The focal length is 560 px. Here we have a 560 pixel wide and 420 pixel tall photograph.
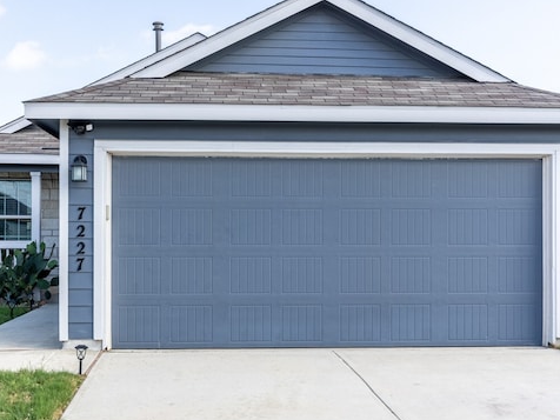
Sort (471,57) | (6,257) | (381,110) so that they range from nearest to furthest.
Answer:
1. (381,110)
2. (471,57)
3. (6,257)

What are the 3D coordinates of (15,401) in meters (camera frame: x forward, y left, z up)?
(4.30, 2.00, -1.45)

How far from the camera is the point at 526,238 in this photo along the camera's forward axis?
21.1ft

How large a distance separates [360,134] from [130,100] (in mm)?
2524

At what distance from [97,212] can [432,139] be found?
3755 mm

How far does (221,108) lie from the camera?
591cm

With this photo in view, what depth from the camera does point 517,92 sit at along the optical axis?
6838 mm

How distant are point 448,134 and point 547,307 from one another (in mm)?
2230

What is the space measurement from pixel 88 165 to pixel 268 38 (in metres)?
3.09

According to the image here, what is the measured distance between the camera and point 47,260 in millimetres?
9084

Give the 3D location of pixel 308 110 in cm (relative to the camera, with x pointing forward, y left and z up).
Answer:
(596, -30, 106)

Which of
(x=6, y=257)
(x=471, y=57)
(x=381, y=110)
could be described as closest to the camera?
(x=381, y=110)

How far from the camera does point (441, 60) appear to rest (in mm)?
7511

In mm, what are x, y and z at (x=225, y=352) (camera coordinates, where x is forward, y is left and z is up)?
(6102, 588, -1527)

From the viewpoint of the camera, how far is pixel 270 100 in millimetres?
6048

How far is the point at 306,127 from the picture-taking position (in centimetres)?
622

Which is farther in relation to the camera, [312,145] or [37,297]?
[37,297]

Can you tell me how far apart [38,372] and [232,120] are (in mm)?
3036

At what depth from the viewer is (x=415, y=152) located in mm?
6279

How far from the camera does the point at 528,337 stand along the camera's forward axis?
6451mm

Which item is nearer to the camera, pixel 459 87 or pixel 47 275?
pixel 459 87

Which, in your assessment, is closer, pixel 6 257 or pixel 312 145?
pixel 312 145

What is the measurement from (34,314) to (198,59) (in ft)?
14.5
